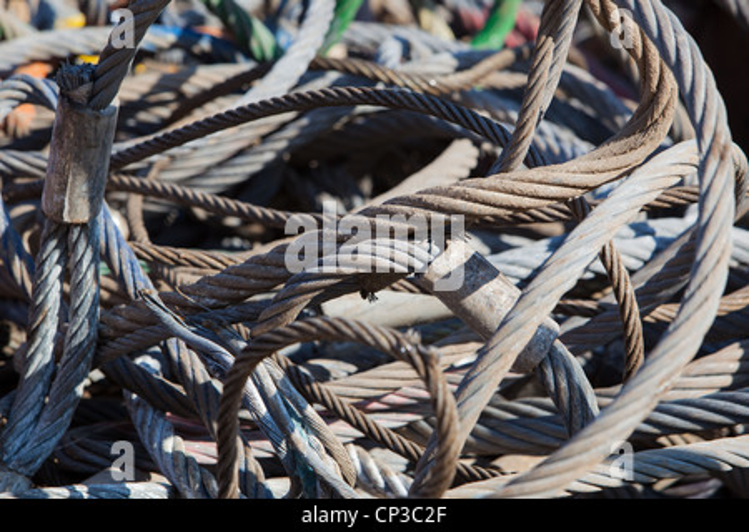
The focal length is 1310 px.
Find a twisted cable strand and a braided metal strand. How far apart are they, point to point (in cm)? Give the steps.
Twisted cable strand: pixel (72, 344), depth ≈ 94.5 cm
Braided metal strand: pixel (313, 103), depth ≈ 104.8 cm
Offset in the image plane ≈ 25.3 cm
Depth offset = 104.8 - 94.5 = 10.3 cm
Distance = sqrt(offset in the image plane^2 + depth offset^2) = sqrt(25.3^2 + 10.3^2) = 27.3 cm
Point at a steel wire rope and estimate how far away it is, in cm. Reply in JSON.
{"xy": [353, 333], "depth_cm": 77.0}
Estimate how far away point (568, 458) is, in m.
0.763
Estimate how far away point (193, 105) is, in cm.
132.3
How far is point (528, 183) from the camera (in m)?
0.868
